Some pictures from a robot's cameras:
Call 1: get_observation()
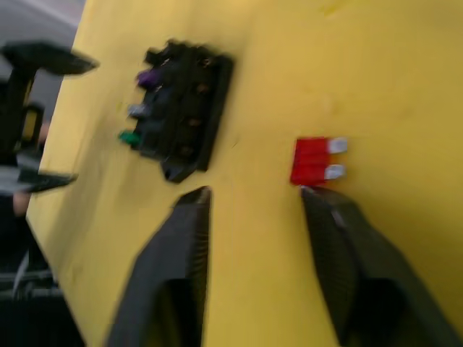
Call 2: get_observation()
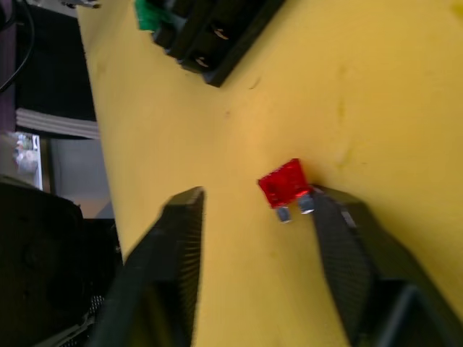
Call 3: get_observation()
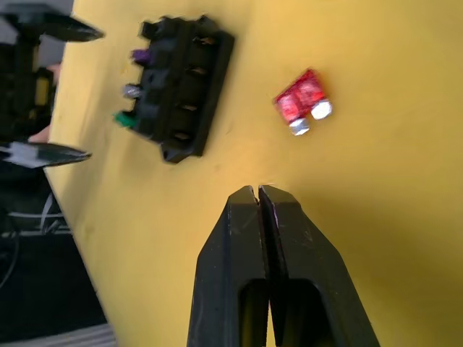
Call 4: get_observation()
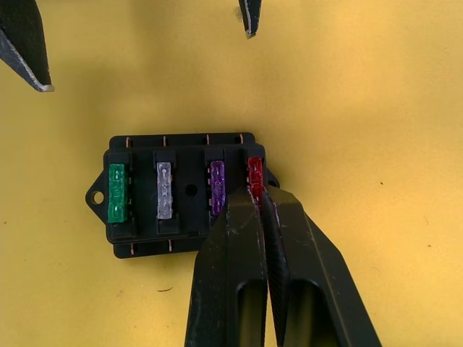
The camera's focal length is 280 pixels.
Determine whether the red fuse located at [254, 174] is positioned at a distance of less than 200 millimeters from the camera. Yes.
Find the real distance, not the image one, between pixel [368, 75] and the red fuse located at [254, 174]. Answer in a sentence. It's about 84 millimeters.
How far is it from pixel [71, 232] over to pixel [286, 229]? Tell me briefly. 101 millimeters or so.
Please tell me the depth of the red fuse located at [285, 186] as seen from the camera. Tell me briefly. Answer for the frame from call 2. Approximately 99 millimeters.
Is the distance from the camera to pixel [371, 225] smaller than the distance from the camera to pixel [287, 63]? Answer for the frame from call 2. Yes.
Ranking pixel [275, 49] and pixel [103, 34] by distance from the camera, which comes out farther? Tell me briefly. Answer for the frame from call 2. Looks like pixel [103, 34].
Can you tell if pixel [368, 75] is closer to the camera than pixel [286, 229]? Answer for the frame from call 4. No.
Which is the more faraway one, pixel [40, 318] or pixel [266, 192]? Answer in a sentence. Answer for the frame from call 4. Pixel [40, 318] is further away.
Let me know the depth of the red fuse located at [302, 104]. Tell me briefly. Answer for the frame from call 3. Somewhere near 104 millimeters.
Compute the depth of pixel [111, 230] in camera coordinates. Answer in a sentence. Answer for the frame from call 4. It's about 110 millimeters away.
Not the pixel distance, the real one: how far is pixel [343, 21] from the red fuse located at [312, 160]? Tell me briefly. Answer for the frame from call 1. Approximately 55 millimeters.
